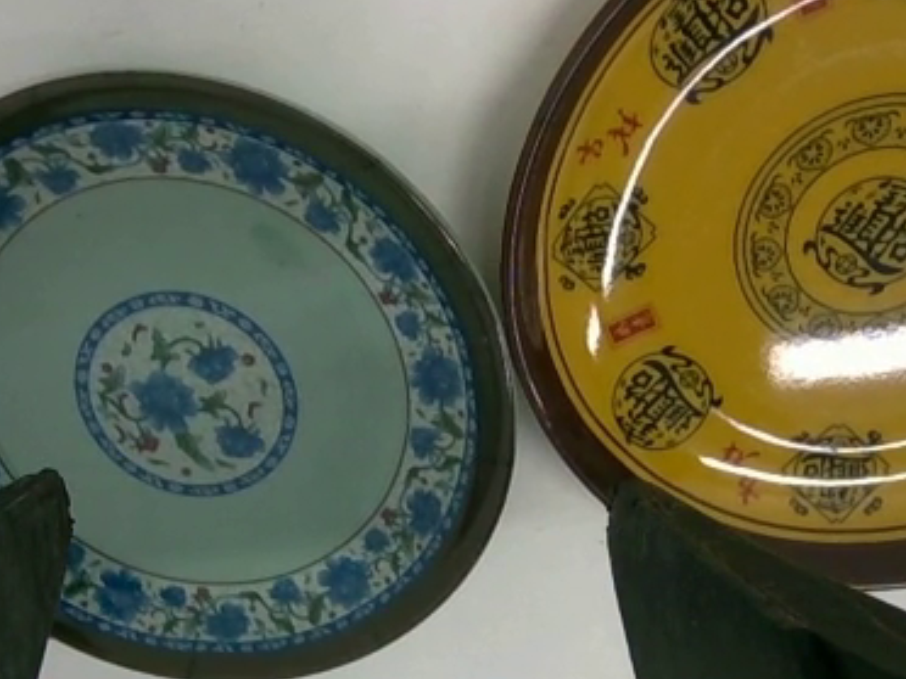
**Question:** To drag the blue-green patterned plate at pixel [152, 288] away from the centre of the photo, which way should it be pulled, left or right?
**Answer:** left

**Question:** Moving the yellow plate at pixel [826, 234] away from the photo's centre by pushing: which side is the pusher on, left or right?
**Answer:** left

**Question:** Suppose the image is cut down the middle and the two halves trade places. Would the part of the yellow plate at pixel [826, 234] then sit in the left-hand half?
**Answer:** yes

